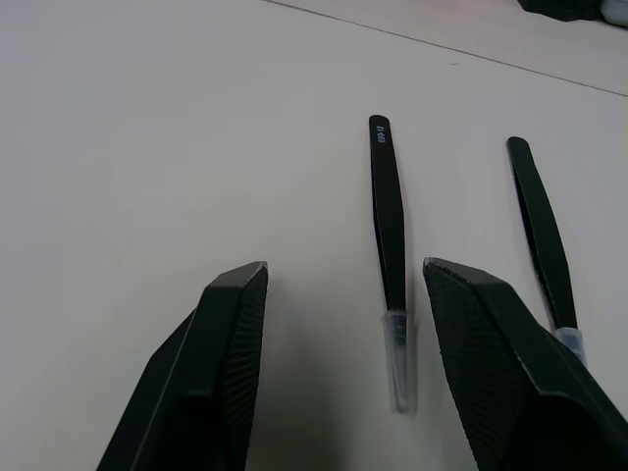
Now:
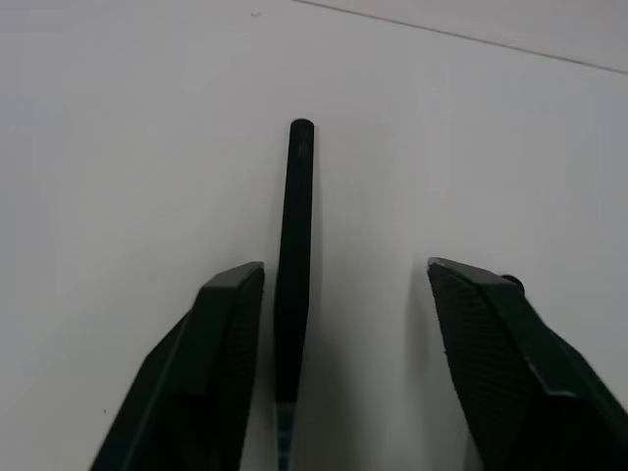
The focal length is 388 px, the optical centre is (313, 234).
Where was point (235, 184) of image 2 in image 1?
[469, 164]
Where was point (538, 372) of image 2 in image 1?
on the gripper
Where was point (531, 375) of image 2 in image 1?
on the gripper
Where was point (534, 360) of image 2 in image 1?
on the gripper
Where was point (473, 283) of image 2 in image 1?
on the gripper
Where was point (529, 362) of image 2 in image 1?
on the gripper
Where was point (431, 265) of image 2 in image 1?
on the gripper
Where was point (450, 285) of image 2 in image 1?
on the gripper
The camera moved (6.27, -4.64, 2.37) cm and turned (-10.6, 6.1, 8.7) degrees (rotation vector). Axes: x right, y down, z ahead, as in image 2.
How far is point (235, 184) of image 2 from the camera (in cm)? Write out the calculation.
In image 1: (469, 164)
Lens distortion: small
Without the rotation = (469, 164) rotated by (10.6, -6.1, -8.7) degrees = (412, 70)
Disparity in x = 412 − 235 = 177 px
Pixels from centre = 412 − 313 = 99 px
Depth = (focal length × move right − pixels from centre × move ahead) ÷ disparity = (388 × 6.27 − 99 × 2.37) ÷ 177 = (2432.76 − 234.63) ÷ 177 = 2198.13 ÷ 177 = 12.4 cm
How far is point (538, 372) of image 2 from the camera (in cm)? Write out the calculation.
In image 1: it moves with the camera, so can't triangulate
Depth ≈ 5.9 cm
